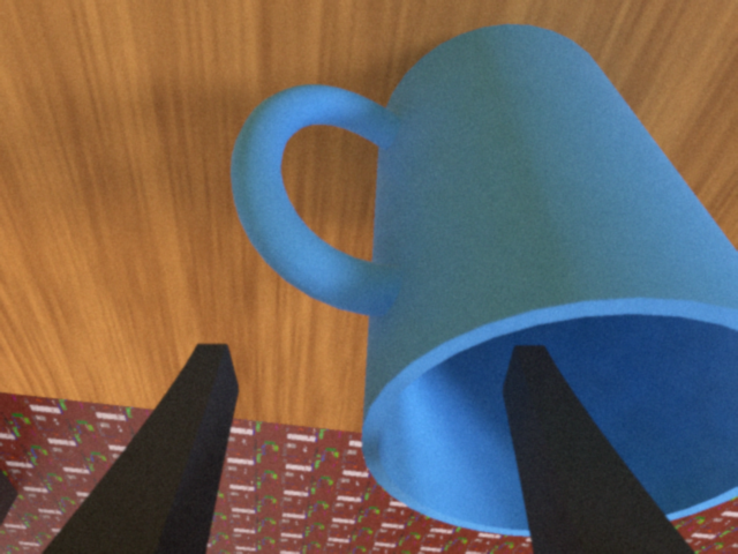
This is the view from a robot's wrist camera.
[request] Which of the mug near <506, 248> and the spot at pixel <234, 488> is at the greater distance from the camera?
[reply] the spot at pixel <234, 488>
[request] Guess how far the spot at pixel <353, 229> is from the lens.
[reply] approx. 20.4 centimeters
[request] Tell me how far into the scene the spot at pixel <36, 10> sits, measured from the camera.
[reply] approx. 15.4 centimeters
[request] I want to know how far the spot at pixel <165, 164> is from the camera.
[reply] approx. 18.8 centimeters
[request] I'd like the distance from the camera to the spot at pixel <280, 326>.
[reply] approx. 24.4 centimeters
